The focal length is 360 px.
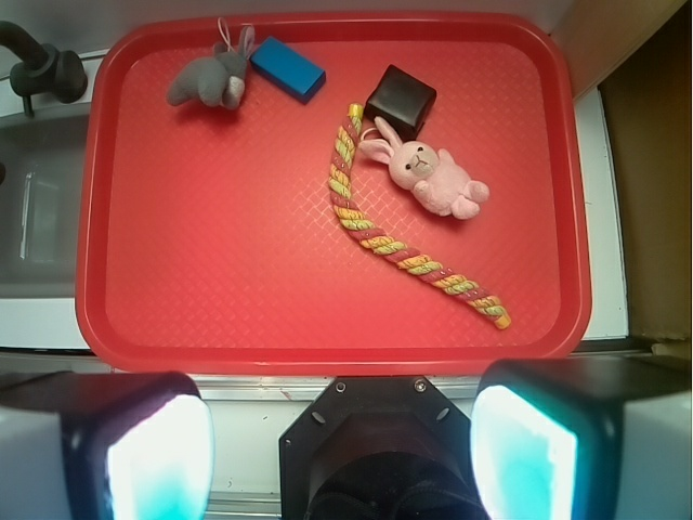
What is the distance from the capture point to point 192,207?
0.300 meters

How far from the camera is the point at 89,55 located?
32.4cm

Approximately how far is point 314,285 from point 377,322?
5.8cm

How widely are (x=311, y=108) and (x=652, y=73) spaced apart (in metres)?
0.273

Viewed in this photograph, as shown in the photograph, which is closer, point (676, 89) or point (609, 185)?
point (676, 89)

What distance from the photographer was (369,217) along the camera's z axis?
293 millimetres

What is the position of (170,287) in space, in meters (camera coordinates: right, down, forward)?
(-0.132, 0.019, 0.294)

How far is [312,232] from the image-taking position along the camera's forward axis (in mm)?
294

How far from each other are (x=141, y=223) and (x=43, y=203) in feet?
0.342

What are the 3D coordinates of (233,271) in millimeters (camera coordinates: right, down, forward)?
(-79, 5, 294)

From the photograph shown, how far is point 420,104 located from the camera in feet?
0.915

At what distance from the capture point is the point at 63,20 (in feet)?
0.958

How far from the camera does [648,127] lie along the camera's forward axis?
0.840 ft

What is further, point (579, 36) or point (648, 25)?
point (579, 36)

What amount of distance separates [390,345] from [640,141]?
0.861 ft

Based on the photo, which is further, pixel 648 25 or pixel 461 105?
pixel 461 105

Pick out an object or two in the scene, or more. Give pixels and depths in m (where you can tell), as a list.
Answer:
- striped rope (406, 255)
- pink plush bunny (433, 174): 0.265 m
- gray animal (211, 79): 0.259 m
- black block (401, 98): 0.280 m

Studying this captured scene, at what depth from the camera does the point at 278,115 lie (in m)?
0.305
